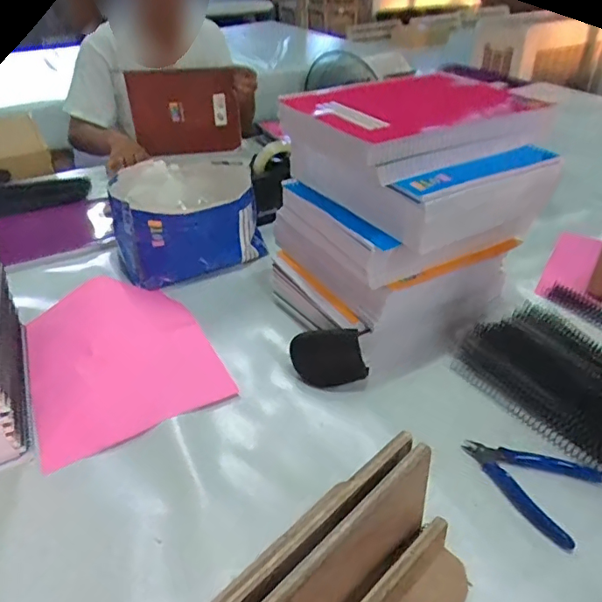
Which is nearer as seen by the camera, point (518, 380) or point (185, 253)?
point (518, 380)

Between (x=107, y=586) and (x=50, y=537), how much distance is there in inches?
2.94

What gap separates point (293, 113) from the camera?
57.3 centimetres

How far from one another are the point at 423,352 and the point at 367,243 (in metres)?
0.169

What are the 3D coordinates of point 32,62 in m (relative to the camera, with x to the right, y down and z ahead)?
(-1.038, -0.923, 1.982)

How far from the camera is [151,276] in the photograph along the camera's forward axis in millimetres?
734

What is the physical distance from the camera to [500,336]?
64.0 centimetres

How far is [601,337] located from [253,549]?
0.478 m

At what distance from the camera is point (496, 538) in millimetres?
438

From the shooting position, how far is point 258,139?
1.187 metres

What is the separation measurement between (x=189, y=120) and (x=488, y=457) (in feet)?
3.045

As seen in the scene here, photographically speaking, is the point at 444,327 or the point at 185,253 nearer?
the point at 444,327

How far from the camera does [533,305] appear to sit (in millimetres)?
676

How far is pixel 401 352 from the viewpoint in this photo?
594mm

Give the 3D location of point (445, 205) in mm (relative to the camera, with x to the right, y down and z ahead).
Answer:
(140, -92, 494)

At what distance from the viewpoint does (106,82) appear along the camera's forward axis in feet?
3.704

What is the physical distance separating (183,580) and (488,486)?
283 millimetres

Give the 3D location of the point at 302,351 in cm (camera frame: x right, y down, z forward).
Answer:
(0.1, 5.7, 58.5)

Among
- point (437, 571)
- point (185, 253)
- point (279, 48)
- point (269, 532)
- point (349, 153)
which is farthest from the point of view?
point (279, 48)

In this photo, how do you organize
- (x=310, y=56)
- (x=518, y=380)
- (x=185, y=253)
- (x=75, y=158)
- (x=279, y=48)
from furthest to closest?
(x=310, y=56) → (x=279, y=48) → (x=75, y=158) → (x=185, y=253) → (x=518, y=380)

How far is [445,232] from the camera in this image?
0.540 metres

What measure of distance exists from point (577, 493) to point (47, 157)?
110.8 centimetres

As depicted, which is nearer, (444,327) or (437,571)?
(437,571)
